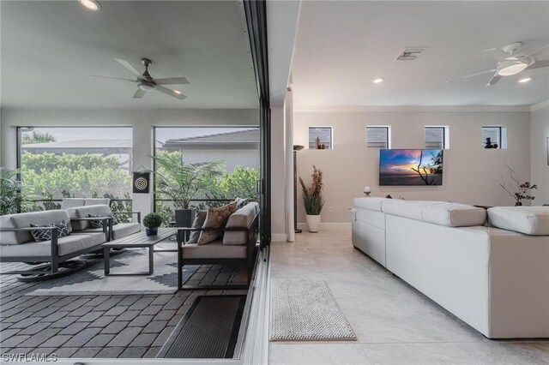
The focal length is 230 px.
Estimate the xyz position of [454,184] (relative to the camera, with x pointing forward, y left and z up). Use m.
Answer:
(5.44, -4.16, -0.05)

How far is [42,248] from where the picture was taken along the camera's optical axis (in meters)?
2.48

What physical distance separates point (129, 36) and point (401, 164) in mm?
5461

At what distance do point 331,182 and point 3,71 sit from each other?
5.88 metres

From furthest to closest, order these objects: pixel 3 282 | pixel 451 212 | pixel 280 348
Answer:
1. pixel 3 282
2. pixel 451 212
3. pixel 280 348

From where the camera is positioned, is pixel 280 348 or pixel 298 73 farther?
pixel 298 73

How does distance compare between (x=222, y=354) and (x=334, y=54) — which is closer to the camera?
(x=222, y=354)

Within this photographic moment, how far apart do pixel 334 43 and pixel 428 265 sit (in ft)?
8.87

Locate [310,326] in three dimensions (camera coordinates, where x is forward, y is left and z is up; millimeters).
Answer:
(1439, -223, -886)

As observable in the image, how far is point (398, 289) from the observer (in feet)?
6.59

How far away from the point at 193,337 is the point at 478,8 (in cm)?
387

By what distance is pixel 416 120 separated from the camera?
5469mm

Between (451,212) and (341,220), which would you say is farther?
(341,220)

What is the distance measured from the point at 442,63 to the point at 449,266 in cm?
331

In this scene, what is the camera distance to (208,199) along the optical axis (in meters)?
5.25

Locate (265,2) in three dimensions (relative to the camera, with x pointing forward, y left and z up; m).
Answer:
(1.56, 0.06, 1.19)

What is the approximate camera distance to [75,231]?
10.9ft

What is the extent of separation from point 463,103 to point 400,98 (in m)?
1.64

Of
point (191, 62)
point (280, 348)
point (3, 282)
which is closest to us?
point (280, 348)

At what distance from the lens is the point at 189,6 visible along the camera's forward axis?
7.73 ft

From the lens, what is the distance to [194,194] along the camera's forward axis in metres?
5.17

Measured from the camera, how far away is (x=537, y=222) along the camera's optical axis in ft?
4.19

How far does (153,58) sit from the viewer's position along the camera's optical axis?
329 cm
